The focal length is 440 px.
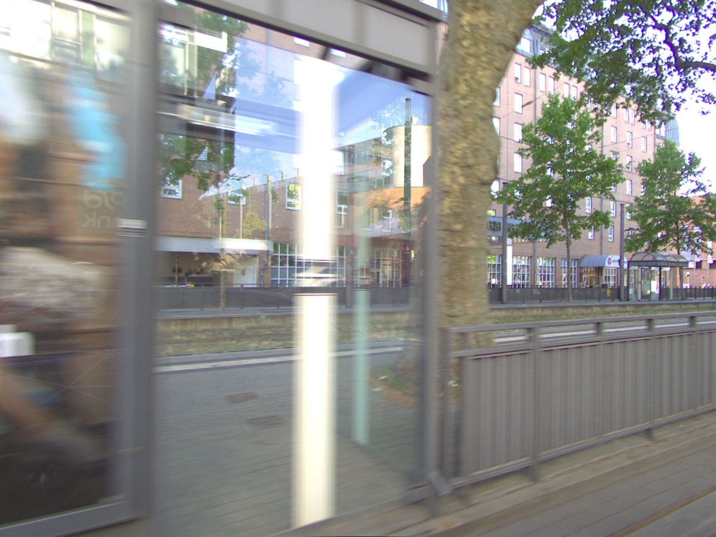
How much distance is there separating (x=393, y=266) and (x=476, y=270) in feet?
98.2

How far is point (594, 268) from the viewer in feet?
162

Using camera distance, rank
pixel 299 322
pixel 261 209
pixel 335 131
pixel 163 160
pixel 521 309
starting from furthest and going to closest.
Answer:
pixel 261 209
pixel 521 309
pixel 299 322
pixel 335 131
pixel 163 160

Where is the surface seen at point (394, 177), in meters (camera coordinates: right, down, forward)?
(1.70, -4.03, 20.44)

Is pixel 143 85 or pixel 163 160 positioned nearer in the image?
pixel 143 85

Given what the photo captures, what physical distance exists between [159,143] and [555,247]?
48442 mm

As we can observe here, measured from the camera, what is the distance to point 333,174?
2.13 meters

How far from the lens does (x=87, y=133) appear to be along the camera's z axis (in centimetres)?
159

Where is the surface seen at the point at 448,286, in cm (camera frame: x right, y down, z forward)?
(99, 19, 483)

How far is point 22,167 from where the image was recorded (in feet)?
4.61

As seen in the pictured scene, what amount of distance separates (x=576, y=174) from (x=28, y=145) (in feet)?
88.6

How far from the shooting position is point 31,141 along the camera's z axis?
1.45 m

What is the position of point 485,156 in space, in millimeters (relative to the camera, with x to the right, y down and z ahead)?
(1411, -1183, 4851)

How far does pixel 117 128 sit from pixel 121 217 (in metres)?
0.32

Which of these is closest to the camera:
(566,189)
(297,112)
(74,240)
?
(74,240)

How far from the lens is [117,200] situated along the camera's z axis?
156cm

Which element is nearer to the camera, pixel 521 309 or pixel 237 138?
pixel 237 138

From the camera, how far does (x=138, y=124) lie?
1.64 m

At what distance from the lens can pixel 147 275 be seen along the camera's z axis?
1.67 meters

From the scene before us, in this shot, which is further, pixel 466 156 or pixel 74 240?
pixel 466 156

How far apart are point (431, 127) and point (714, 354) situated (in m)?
3.84

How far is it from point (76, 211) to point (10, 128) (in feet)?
1.09

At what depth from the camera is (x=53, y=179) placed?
153 centimetres
